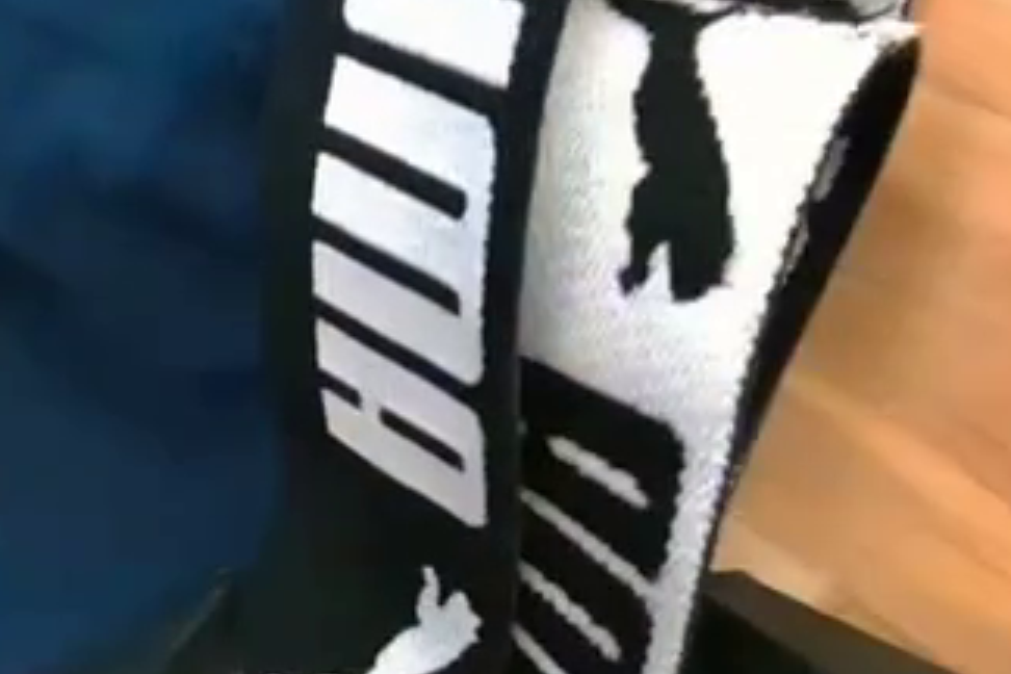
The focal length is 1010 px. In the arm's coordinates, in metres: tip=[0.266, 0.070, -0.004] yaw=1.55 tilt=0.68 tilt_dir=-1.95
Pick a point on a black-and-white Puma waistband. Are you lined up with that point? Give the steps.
Black-and-white Puma waistband: at (516, 491)
Going straight down, the gripper lands at: (472, 602)
Gap right in the picture ~ 0.011 m
Gap up in the picture ~ 0.015 m
Picture right, in the arm's axes = (cos(yaw), sin(yaw)) = (cos(1.55), sin(1.55)) = (0.021, 1.000)
Picture up, in the arm's axes = (-sin(yaw), cos(yaw)) = (-1.000, 0.021)
Move = gap right * picture right + gap up * picture up = 0.011 * (0.021, 1.000) + 0.015 * (-1.000, 0.021) = (-0.015, 0.011) m
Target = tip + move = (0.266, 0.070) + (-0.015, 0.011) = (0.251, 0.081) m
Length of the move = sqrt((-0.015)**2 + 0.011**2) = 0.019 m
Lined up (within 0.02 m)? 0.019 < 0.02, so yes
